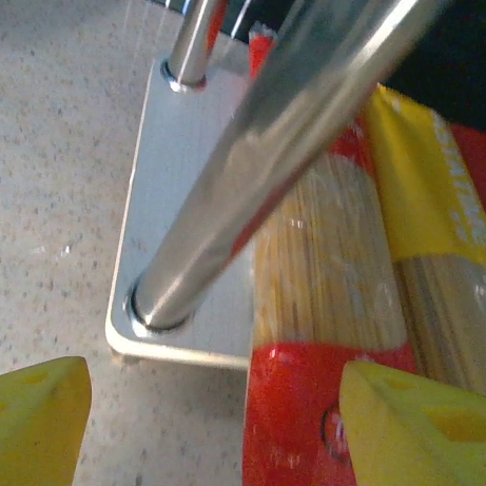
From the jaws, how far left or right is the metal leg at (352, 27)? Use centimeters. Tell me briefly.
=> 2.1cm to the right, more or less.
How far do you have to raise or lower the gripper, in its own frame, to point straight at the metal leg at (352, 27)? Use centimeters. Tell me briefly.
=> That's 7.2cm up, gripper frame.
